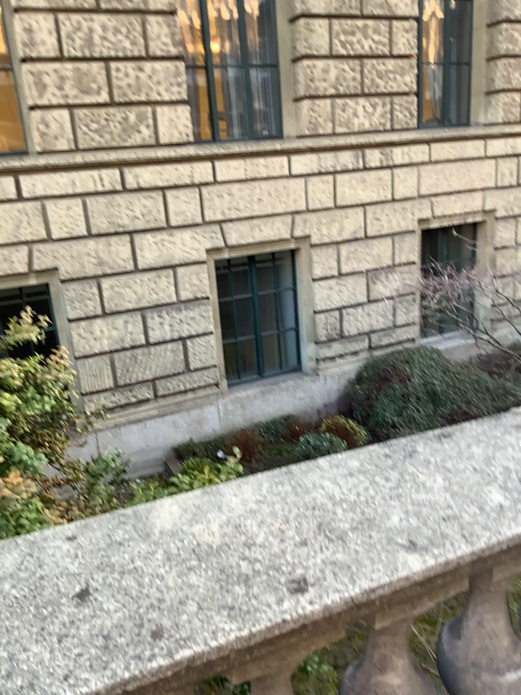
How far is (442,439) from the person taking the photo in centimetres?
113

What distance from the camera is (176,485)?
1.43 meters

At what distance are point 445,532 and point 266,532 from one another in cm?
27

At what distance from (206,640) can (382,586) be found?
250 mm

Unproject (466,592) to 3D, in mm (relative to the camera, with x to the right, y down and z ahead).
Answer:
(431, 523, 1189)

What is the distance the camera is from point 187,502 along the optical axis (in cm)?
96

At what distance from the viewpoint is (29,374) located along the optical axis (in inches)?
78.3

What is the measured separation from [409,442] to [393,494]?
19 cm

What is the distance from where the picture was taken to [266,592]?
76 cm

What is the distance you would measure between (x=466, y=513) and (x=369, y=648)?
0.40 metres

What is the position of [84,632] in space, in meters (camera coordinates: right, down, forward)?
(-0.21, 0.36, 0.69)

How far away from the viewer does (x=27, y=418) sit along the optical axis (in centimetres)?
206

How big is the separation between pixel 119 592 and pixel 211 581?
122 millimetres

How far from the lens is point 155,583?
77cm

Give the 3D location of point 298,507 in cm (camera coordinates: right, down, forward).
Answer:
(6, 27, 93)

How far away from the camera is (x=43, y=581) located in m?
0.77

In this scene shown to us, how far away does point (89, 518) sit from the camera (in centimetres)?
98
